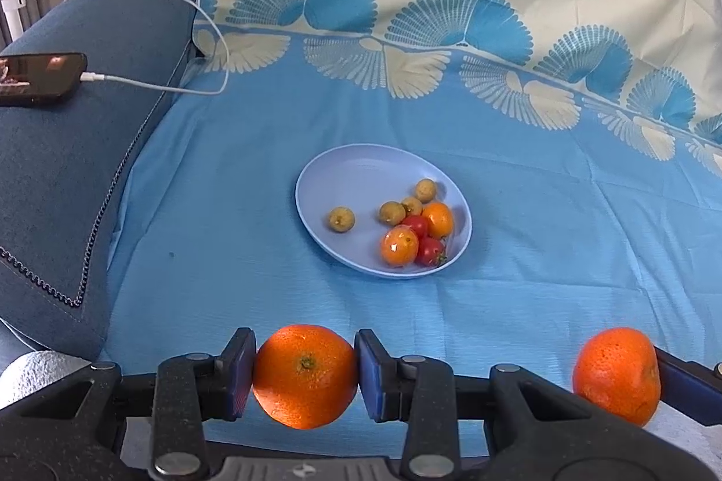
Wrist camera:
Prompt: With the phone as the destination, does the pale blue plate at pixel column 359, row 178 travel closer to the camera or farther from the camera?
Response: closer

Prompt: With the gripper fingers opening to 30 centimeters, is the pale blue plate at pixel column 359, row 178 too wide to fit between them?
Response: no

Prompt: Looking from the pale blue plate at pixel column 359, row 178 in the image, is the phone up or down?
Response: up

Prompt: With respect to the pale blue plate at pixel column 359, row 178, is the phone on the right or the left as seen in the photo?
Response: left

